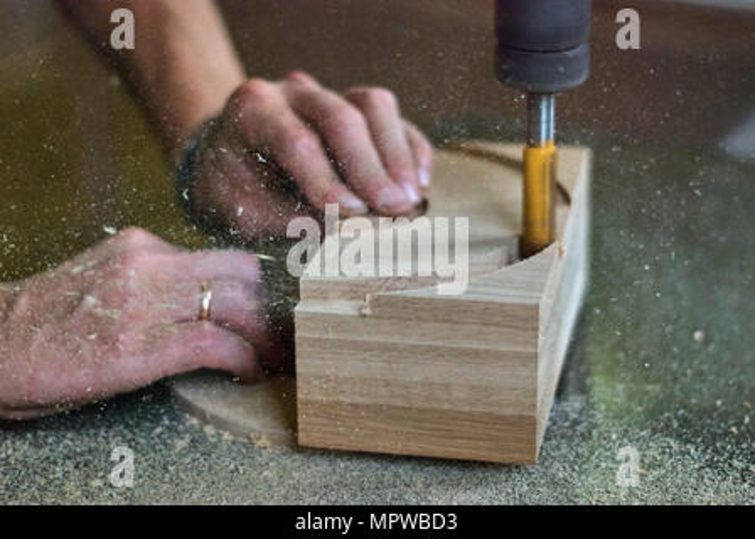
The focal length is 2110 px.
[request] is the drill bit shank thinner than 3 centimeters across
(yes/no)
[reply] Yes.
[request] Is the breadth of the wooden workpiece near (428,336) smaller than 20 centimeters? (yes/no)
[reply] Yes.
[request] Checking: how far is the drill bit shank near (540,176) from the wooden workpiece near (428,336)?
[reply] I'd say 10.2 centimeters.
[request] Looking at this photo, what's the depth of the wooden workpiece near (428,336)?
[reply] Approximately 89.3 centimeters.
